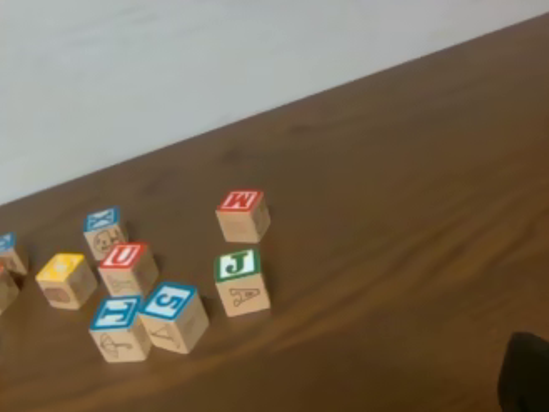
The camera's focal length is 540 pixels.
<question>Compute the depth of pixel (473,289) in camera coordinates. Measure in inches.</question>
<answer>I'd say 13.1 in.</answer>
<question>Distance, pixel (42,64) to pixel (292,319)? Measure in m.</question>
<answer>Around 0.382 m, point to point.</answer>
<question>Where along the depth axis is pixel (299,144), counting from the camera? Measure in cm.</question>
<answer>It's 54.2 cm away.</answer>
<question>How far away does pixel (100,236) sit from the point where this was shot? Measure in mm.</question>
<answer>Estimated at 433 mm.</answer>
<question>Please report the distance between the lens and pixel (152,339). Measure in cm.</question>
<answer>I'd say 34.0 cm.</answer>
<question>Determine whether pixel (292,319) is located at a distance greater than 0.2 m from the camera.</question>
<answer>yes</answer>
